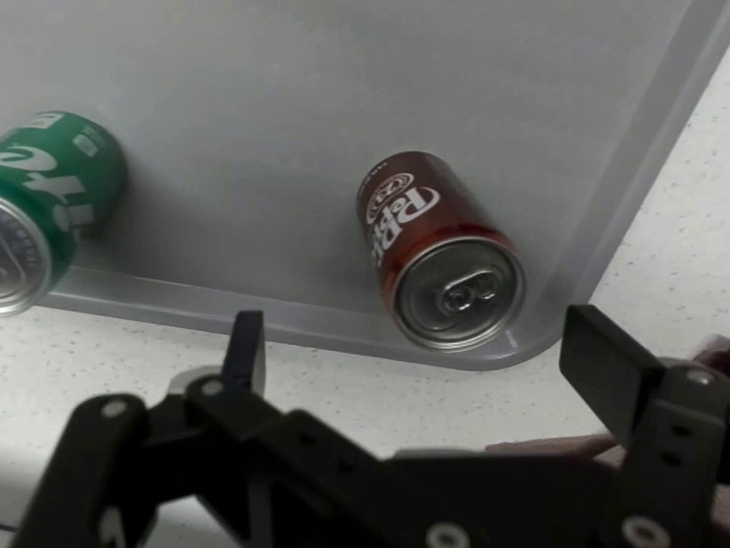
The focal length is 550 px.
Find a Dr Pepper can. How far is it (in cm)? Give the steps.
Location: (440, 247)
Opposite edges: (378, 276), (493, 224)
Size in pixels = √((493 − 378)² + (276 − 224)²) = 126 px
Actual size ≈ 5.0 cm
Distance from the camera = focal length × actual size ÷ size in pixels = 550 × 5.0 ÷ 126 = 21.8 cm
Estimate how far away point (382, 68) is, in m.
0.28
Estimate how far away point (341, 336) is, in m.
0.34
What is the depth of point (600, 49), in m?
0.28
